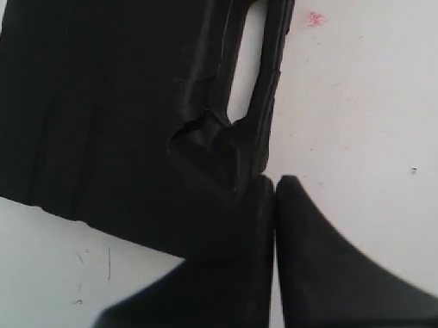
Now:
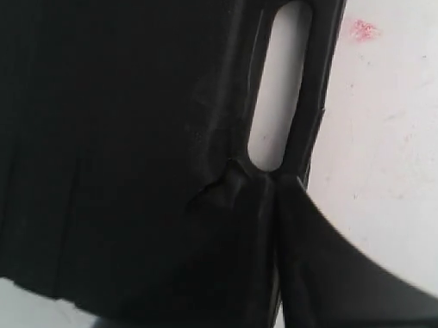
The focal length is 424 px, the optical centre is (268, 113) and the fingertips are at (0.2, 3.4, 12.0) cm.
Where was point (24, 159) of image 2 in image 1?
[56, 108]
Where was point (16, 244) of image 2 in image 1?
[47, 178]
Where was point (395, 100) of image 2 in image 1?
[340, 70]
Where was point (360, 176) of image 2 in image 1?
[315, 132]
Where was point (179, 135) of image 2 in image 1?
[168, 86]
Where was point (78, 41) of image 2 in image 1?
[98, 19]
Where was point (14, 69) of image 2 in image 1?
[51, 40]
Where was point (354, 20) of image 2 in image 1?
[308, 11]
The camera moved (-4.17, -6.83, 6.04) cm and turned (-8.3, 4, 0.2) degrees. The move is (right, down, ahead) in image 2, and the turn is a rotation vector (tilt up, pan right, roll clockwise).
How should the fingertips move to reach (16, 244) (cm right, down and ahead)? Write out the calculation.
In image 1: (47, 178)
Lens distortion: small
With the camera's turn undone = (47, 178) rotated by (8.3, -4, -0.2) degrees = (11, 118)
Disparity in y = 118 - 244 = -126 px
Pixels from centre = 118 - 113 = 5 px
Depth = (focal length · move down - pixels from centre · move ahead) / disparity = (424 · (-6.83) - 5 · 6.04) / (-126) = (-2895.92 - 30.2) / (-126) = -2926.12 / (-126) = 23.2 cm
Right of the camera ≈ -13.5 cm
Down from the camera ≈ 7.2 cm
Offset = (right, down, depth) - fingertips = (-13.5, 7.2, 23.2) - (0.2, 3.4, 12.0) = (-13.7, 3.8, 11.2) cm
Between the fingers? no
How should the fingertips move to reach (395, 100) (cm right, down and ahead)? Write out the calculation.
In image 1: (340, 70)
Lens distortion: small
With the camera's turn undone = (340, 70) rotated by (8.3, -4, -0.2) degrees = (311, 7)
Disparity in y = 7 - 100 = -93 px
Pixels from centre = 7 - 113 = -106 px
Depth = (focal length · move down - pixels from centre · move ahead) / disparity = (424 · (-6.83) - (-106) · 6.04) / (-93) = (-2895.92 - (-640.24)) / (-93) = -2255.68 / (-93) = 24.3 cm
Right of the camera = (x - centre x) · depth / focal length = (395 - 268) · 24.3 / 424 = 7.3 cm
Down from the camera = (y - centre y) · depth / focal length = (100 - 113) · 24.3 / 424 = -0.7 cm
Offset = (right, down, depth) - fingertips = (7.3, -0.7, 24.3) - (0.2, 3.4, 12.0) = (7.1, -4.1, 12.3) cm
Between the fingers? no
